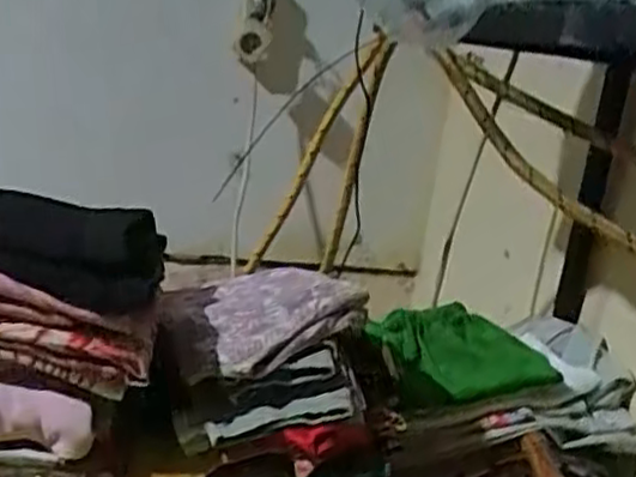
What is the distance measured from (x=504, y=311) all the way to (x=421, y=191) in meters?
0.32

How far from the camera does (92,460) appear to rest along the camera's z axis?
0.71 meters

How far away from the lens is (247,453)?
2.461 ft

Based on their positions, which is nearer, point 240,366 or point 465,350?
point 240,366

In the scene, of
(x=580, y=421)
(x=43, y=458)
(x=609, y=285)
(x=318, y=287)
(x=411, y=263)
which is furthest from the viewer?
(x=411, y=263)

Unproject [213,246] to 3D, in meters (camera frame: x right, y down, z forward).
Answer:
(-0.197, 0.015, 1.532)

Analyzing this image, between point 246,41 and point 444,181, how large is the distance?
0.48 meters

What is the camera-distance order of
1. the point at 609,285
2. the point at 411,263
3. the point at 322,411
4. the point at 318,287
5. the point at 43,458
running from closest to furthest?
1. the point at 43,458
2. the point at 322,411
3. the point at 318,287
4. the point at 609,285
5. the point at 411,263

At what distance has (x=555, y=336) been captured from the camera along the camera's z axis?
1.12 metres

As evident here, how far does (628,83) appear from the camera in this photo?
1079 millimetres

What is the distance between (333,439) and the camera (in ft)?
2.50

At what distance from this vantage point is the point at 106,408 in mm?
714

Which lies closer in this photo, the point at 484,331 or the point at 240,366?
the point at 240,366

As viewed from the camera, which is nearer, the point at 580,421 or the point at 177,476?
the point at 177,476

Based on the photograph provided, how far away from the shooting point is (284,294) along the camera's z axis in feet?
2.88

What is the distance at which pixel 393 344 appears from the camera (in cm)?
100.7

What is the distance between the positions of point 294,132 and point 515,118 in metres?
0.45

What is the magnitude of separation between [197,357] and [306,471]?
0.488 feet

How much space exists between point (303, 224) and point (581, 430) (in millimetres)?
571

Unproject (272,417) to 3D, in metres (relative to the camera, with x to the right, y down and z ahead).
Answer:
(-0.043, 0.167, 0.758)

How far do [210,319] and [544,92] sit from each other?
619 millimetres

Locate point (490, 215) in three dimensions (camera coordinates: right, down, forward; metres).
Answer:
(0.285, -0.039, 1.360)

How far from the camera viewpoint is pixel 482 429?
95.2cm
